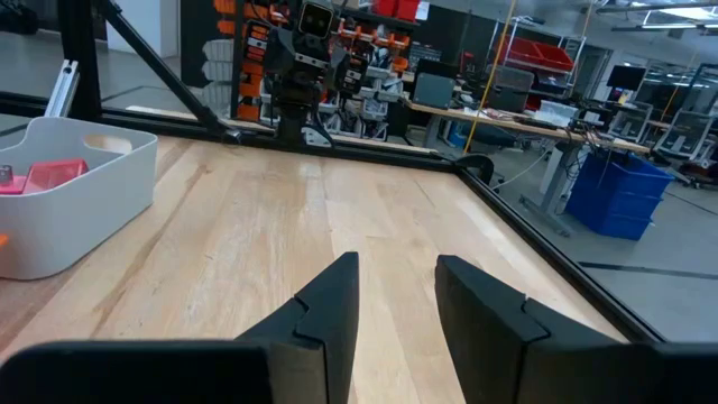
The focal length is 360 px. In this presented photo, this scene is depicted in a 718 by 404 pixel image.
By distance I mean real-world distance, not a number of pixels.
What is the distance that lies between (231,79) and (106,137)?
2.34 m

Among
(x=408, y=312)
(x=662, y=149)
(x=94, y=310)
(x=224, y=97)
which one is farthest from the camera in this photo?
(x=662, y=149)

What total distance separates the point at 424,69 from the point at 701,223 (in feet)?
11.00

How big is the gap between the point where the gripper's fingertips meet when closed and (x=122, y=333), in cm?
25.5

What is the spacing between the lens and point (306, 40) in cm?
53.0

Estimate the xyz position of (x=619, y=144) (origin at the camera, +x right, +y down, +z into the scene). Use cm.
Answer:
(176.9, -39.6, 245.7)

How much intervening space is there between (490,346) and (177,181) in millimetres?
525

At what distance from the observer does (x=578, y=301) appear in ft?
1.39

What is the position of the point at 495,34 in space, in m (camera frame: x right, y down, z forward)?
(1.635, -2.050, 4.398)

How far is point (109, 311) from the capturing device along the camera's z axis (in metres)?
0.28

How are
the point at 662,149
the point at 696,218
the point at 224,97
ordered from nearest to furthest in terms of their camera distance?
the point at 224,97, the point at 696,218, the point at 662,149

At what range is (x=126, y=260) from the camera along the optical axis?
1.104 feet

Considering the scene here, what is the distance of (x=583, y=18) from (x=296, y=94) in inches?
216.06

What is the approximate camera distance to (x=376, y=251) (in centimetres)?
43.9

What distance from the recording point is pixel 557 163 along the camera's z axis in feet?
9.88

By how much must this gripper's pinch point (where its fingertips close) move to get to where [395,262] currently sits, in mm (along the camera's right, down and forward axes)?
(29, 52, 318)

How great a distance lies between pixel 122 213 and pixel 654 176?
10.496ft

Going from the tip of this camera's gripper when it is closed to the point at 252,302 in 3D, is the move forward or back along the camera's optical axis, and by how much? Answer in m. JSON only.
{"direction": "forward", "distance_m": 0.211}

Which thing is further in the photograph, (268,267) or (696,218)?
(696,218)

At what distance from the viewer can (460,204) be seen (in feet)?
2.07

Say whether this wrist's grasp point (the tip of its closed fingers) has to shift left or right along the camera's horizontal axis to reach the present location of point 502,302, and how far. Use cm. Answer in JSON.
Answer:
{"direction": "right", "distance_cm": 1.7}

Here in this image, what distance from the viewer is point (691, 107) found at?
425.6 centimetres

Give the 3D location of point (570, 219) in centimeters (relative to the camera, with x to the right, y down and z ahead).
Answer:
(171.4, 14.2, 295.3)

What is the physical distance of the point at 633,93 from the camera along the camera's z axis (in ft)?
13.64

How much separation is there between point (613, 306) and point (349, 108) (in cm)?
206.8

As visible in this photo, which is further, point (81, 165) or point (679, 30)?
point (679, 30)

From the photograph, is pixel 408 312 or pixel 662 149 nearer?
pixel 408 312
